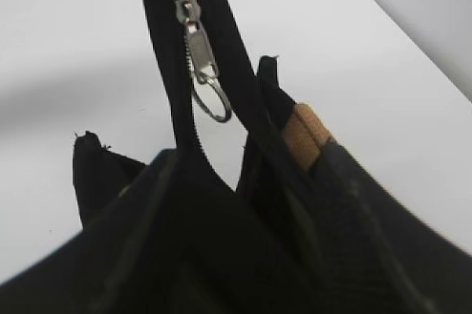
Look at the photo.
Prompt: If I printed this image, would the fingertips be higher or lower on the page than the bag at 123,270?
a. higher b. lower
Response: a. higher

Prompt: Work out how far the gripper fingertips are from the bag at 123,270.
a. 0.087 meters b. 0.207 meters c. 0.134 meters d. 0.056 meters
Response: d. 0.056 meters

